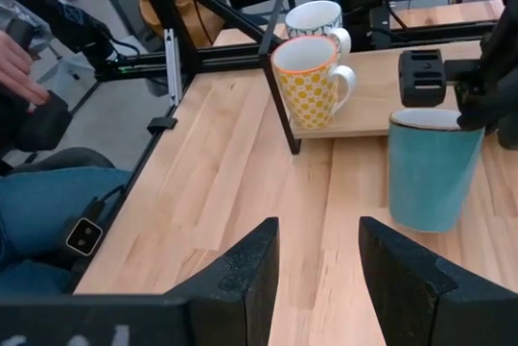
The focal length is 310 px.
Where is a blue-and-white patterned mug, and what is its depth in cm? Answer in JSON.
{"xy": [316, 18], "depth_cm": 44.2}
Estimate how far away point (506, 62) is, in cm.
22.5
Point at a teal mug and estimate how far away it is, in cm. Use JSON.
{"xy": [435, 149], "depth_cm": 28.9}
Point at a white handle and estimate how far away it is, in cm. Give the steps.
Position in the image: (339, 35)
Edges: (335, 28), (348, 53)
Apparent size = √((348 - 335)² + (53 - 28)²) = 28 px
Real size ≈ 3.8 cm
Depth = focal length × real size / apparent size = 310 × 3.8 / 28 = 42.1 cm
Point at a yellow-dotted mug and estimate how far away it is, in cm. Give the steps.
Position in the image: (316, 76)
Edges: (296, 37), (332, 117)
Apparent size = √((332 - 296)² + (117 - 37)²) = 88 px
Real size ≈ 11.6 cm
Depth = focal length × real size / apparent size = 310 × 11.6 / 88 = 40.9 cm
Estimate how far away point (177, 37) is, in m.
0.642
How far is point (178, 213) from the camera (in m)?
0.474
